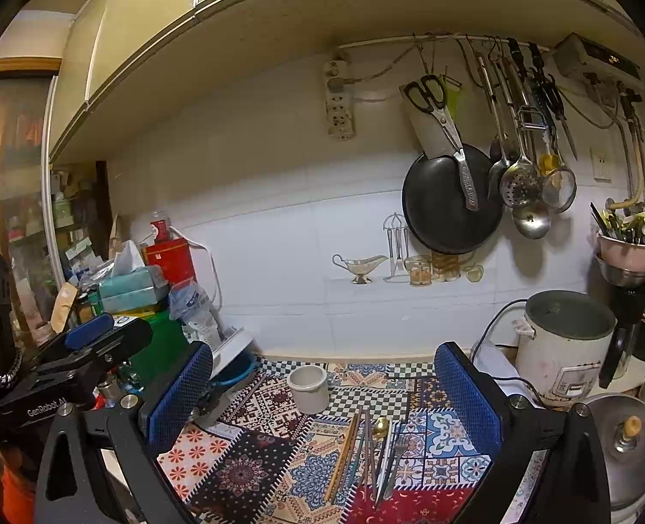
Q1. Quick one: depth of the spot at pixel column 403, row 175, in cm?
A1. 55.7 cm

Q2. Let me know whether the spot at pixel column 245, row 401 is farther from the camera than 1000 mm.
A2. no

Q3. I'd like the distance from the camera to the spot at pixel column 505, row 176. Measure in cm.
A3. 41.3 cm

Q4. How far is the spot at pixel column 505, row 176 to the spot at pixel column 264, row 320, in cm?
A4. 72.1 cm

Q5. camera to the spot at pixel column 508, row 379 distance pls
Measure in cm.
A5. 43.7 cm

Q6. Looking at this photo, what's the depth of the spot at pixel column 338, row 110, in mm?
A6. 526 mm

